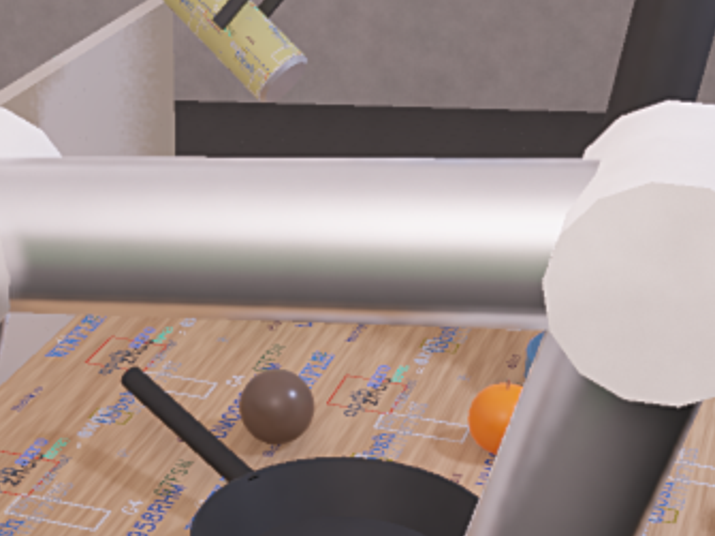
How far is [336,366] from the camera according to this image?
164.9cm

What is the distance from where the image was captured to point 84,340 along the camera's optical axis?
5.524 ft

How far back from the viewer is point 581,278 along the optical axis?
77.5cm

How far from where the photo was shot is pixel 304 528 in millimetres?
1370

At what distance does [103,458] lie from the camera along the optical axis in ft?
4.827

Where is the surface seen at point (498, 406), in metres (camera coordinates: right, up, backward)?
(0.121, -0.119, -1.469)

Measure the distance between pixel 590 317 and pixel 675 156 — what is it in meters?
0.081

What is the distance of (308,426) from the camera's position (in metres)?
1.489

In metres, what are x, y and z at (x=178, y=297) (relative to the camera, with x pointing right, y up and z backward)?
(-0.089, -0.015, -0.849)

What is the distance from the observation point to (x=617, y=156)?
31.67 inches

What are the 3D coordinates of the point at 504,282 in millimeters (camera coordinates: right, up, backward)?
(69, -7, -803)

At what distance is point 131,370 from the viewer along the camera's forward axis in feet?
4.800

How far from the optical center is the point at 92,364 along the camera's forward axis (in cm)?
163.7
